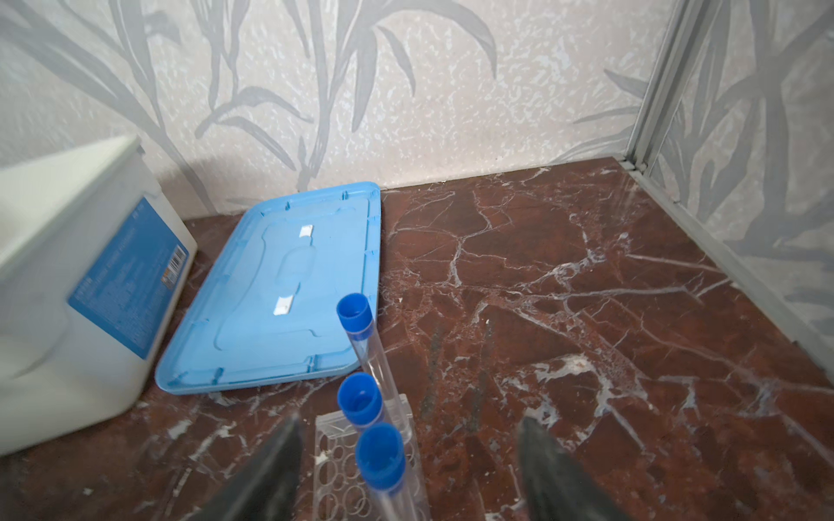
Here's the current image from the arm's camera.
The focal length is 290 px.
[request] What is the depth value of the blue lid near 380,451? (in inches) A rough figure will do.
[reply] 4 in
